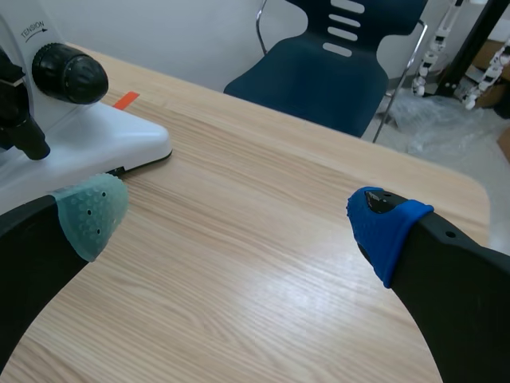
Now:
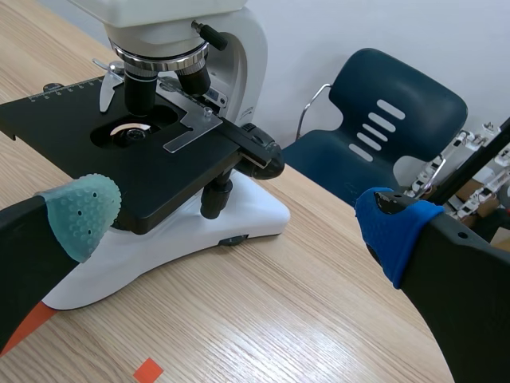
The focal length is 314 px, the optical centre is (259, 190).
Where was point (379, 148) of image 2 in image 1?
[355, 38]
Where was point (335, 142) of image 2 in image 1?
[308, 47]
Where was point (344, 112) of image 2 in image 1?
[306, 9]
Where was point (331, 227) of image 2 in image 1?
[238, 136]
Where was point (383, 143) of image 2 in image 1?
[357, 30]
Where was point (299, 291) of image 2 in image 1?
[189, 210]
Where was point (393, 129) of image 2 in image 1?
[362, 9]
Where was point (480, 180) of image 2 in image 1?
[499, 39]
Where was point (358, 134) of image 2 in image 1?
[328, 29]
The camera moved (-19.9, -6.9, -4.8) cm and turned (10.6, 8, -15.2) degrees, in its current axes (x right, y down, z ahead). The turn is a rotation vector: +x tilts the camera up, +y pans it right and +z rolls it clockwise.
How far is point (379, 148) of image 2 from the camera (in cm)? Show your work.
In image 1: (355, 38)
Lens distortion: small
With the camera's turn undone = (355, 38) rotated by (-10.6, -8, 15.2) degrees = (330, 129)
Shift in x = 330 - 379 = -49 px
Pixels from centre = 330 - 259 = 71 px
Depth = (focal length · move right - pixels from centre · move ahead) / shift = (314 · (-19.9) - 71 · (-4.8)) / (-49) = (-6248.6 - (-340.8)) / (-49) = -5907.8 / (-49) = 120.6 cm
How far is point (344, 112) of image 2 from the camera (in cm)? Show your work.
In image 1: (306, 9)
Lens distortion: small
With the camera's turn undone = (306, 9) rotated by (-10.6, -8, 15.2) degrees = (294, 93)
Shift in x = 294 - 344 = -50 px
Pixels from centre = 294 - 259 = 35 px
Depth = (focal length · move right - pixels from centre · move ahead) / shift = (314 · (-19.9) - 35 · (-4.8)) / (-50) = (-6248.6 - (-168)) / (-50) = -6080.6 / (-50) = 121.6 cm
